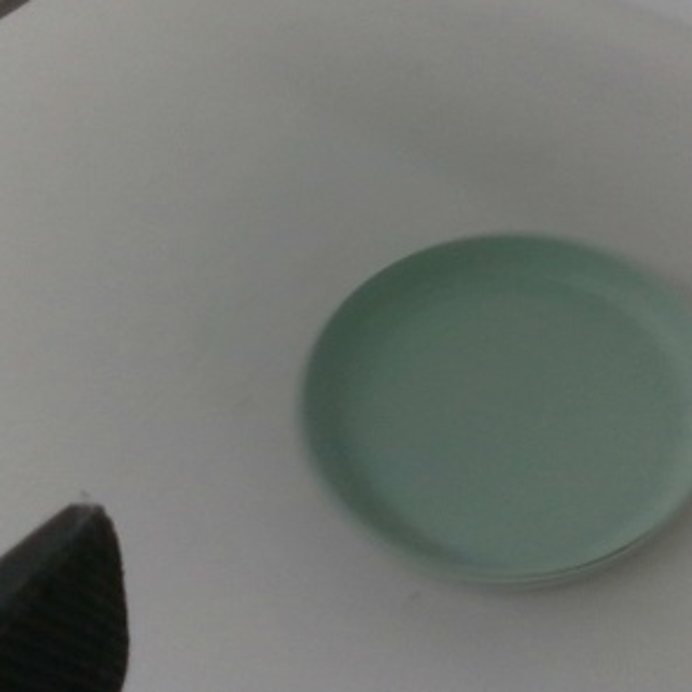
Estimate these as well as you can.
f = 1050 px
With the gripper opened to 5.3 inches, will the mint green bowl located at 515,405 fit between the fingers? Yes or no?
no

